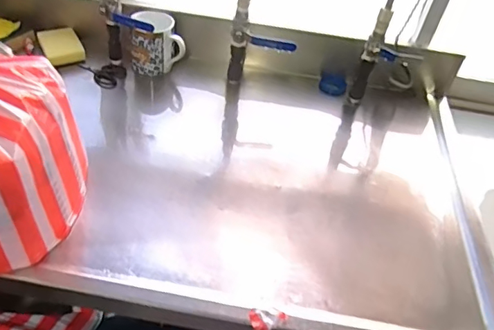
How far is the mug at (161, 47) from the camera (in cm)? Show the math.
Endpoints: (157, 11), (157, 76)
True size ~ 13.3 cm
Size in pixels = 76 - 11 = 65 px
Focal length ~ 490 px
Distance from the camera = focal length * true size / size in pixels = 490 * 13.3 / 65 = 100.3 cm
